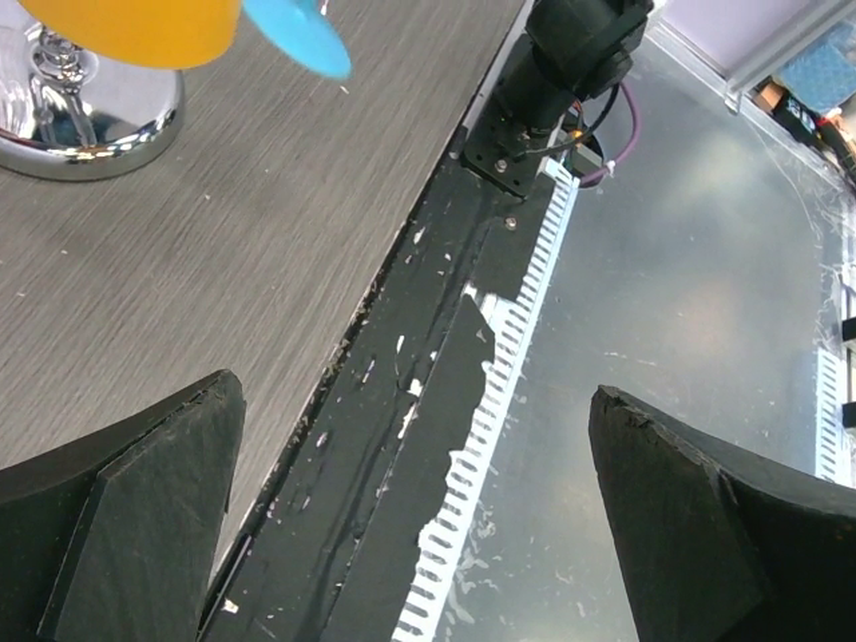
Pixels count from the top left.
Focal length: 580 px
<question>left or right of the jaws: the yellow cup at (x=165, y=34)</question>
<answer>For the yellow cup at (x=165, y=34), it's left.</answer>
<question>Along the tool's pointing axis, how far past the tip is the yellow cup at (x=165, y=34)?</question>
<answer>5.0 inches along the approach axis.</answer>
